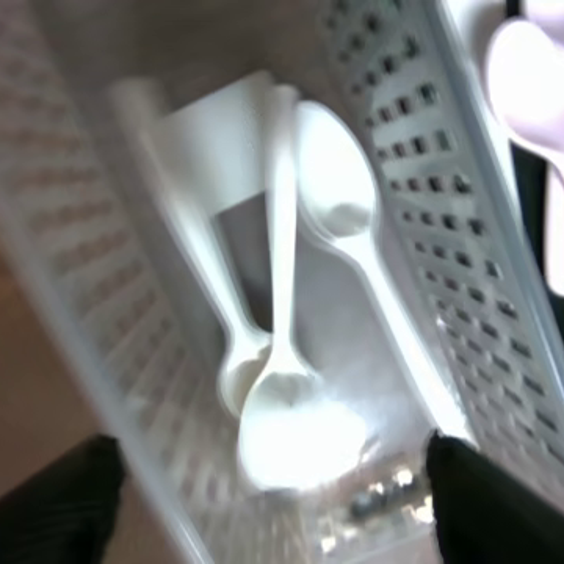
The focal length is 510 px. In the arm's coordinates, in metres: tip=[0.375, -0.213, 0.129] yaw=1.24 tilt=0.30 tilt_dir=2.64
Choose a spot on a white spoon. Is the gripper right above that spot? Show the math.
White spoon: pixel (531, 86)
Going straight down, the gripper lands at: (249, 308)
Offset right in the picture ≈ 0.111 m
Offset up in the picture ≈ 0.093 m
Picture right, in the arm's axes = (cos(yaw), sin(yaw)) = (cos(1.24), sin(1.24)) = (0.325, 0.946)
Picture up, in the arm's axes = (-sin(yaw), cos(yaw)) = (-0.946, 0.325)
Move = offset right · picture right + offset up · picture up = 0.111 · (0.325, 0.946) + 0.093 · (-0.946, 0.325) = (-0.052, 0.135) m
Goal = tip + move = (0.375, -0.213) + (-0.052, 0.135) = (0.323, -0.078) m
Distance to move = √((-0.052)² + 0.135²) = 0.145 m
Lined up (within 0.02 m)? 0.145 ≥ 0.02, so no
